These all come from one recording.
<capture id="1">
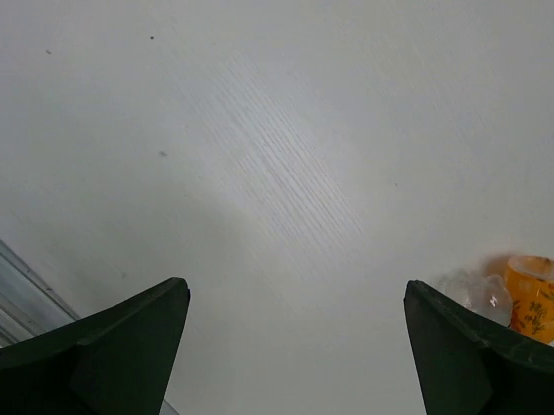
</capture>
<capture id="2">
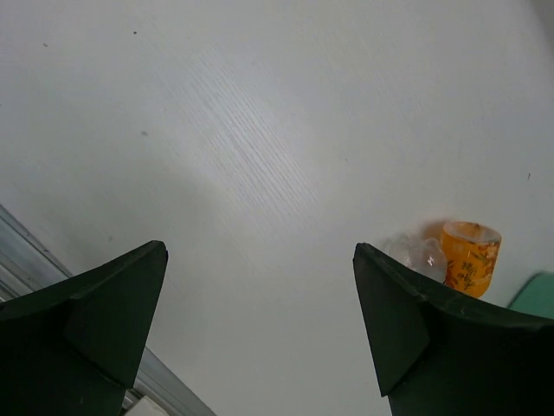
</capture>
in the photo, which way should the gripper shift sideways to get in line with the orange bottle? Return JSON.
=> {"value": "right"}
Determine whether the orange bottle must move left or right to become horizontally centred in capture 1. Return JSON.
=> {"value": "left"}
